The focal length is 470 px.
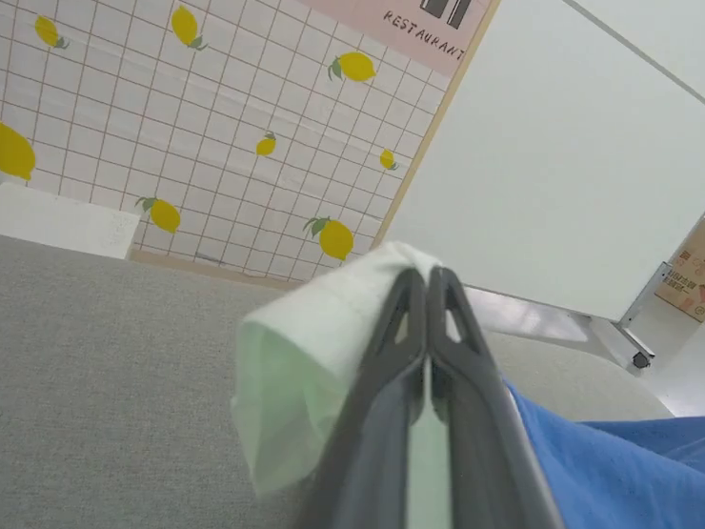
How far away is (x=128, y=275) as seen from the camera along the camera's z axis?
445mm

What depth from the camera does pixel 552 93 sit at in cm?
115.7

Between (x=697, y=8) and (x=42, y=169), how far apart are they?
1.564 metres

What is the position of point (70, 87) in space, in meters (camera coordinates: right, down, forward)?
(-0.462, -0.293, 0.801)

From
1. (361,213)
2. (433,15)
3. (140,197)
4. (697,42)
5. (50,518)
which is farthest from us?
(697,42)

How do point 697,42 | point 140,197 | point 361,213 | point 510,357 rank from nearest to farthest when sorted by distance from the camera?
point 510,357, point 140,197, point 361,213, point 697,42

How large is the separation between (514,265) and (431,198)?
16.18 inches

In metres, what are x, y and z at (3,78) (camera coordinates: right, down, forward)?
(-0.554, -0.297, 0.778)

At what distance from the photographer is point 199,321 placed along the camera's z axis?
421mm

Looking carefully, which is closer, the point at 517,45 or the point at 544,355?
the point at 544,355

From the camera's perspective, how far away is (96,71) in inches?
31.25

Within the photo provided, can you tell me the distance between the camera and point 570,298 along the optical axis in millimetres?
1601

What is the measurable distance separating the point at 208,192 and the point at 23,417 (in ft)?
2.303

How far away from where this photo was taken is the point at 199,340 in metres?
0.398

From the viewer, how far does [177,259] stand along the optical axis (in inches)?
39.59

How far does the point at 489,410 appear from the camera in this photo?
0.215ft

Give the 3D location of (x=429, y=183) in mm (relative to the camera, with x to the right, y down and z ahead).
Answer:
(206, -221, 1232)

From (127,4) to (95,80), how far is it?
0.136 m

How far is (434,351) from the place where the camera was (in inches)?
3.08

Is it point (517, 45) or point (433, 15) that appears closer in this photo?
point (433, 15)

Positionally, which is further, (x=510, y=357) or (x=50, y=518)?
(x=510, y=357)

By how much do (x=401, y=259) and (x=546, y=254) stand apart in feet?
4.898

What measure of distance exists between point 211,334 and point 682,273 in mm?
2923
